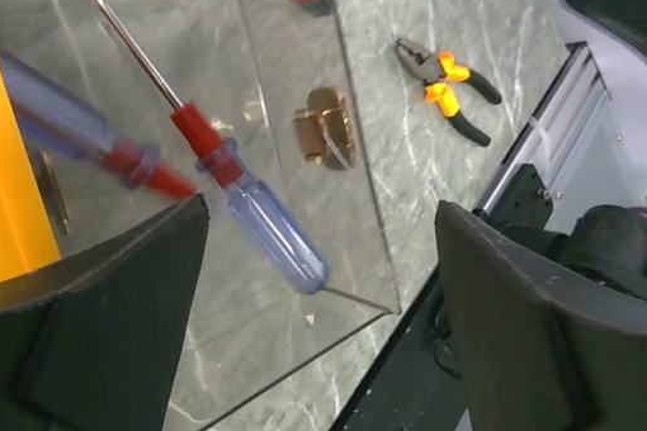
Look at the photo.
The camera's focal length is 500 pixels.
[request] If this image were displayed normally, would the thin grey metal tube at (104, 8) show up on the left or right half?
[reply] left
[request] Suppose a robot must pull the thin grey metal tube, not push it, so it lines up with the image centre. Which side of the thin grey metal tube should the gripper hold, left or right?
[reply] right
